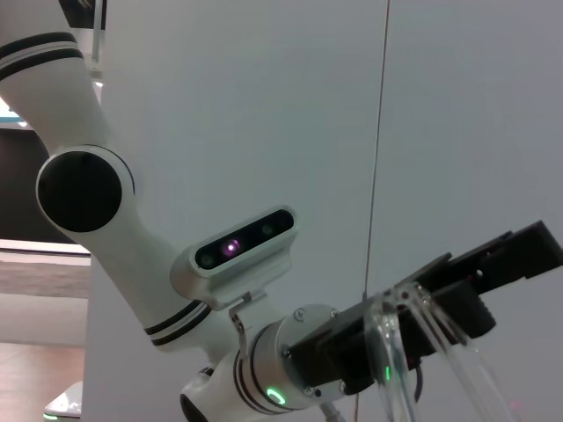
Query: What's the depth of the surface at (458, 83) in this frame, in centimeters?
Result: I'd say 71.7 cm.
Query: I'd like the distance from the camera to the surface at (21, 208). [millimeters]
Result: About 5439 mm.
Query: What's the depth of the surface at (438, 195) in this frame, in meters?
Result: Estimated at 0.723 m.
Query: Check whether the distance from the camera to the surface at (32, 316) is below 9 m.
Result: Yes.
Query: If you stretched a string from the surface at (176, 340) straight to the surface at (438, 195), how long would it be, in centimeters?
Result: approx 44.1 cm
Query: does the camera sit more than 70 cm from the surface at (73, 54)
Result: No.
